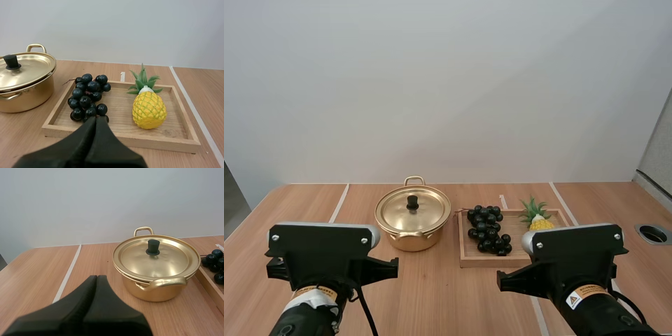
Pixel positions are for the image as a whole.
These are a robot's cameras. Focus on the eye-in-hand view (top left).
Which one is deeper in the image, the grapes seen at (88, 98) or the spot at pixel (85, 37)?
The more distant is the spot at pixel (85, 37).

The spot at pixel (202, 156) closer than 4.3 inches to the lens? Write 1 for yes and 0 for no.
0

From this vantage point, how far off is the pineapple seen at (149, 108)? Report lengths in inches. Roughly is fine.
About 9 inches.

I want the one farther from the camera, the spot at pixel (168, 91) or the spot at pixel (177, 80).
The spot at pixel (177, 80) is further away.

